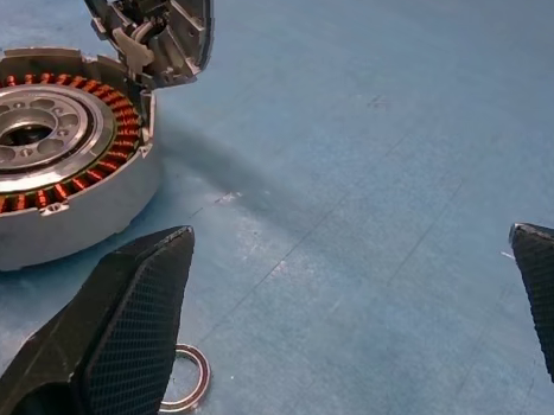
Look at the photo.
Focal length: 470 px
Looking through the camera, the spot at pixel [540, 70] is about 29.3 cm away.
Looking through the camera, the spot at pixel [279, 39] is about 28.7 cm away.
Looking through the camera, the spot at pixel [109, 87] is about 19.8 cm away.
Looking through the camera, the spot at pixel [383, 385] is about 15.0 cm away.
